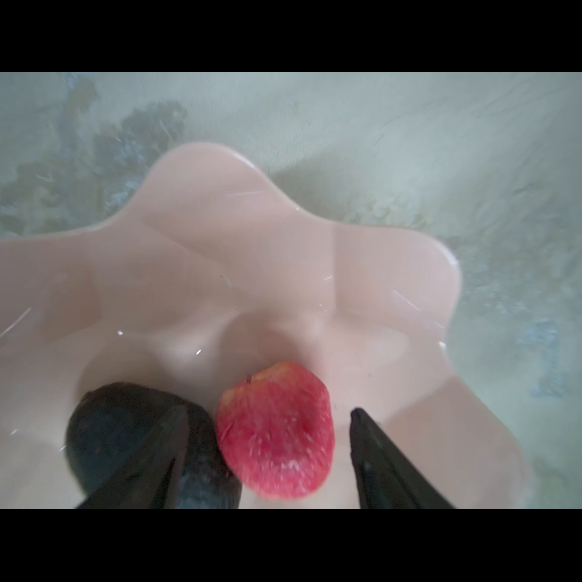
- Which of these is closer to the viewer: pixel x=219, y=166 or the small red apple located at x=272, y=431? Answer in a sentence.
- Pixel x=219, y=166 is closest.
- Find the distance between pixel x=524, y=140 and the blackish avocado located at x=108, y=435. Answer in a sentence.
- It's about 29.2 cm.
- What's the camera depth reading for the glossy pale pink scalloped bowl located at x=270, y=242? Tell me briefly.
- 11.5 cm from the camera.
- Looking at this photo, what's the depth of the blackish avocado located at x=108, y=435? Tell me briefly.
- Maybe 9.9 cm.
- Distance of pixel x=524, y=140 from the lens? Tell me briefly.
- Somewhere near 18.0 cm.
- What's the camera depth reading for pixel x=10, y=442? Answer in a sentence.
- Its depth is about 10.2 cm.
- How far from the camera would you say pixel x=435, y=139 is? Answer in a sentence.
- It's 16.9 cm away.
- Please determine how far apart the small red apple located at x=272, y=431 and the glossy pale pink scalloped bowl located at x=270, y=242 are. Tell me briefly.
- Looks like 8.0 cm.
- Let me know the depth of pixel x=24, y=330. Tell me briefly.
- About 9.3 cm.
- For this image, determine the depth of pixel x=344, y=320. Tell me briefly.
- Roughly 14.3 cm from the viewpoint.
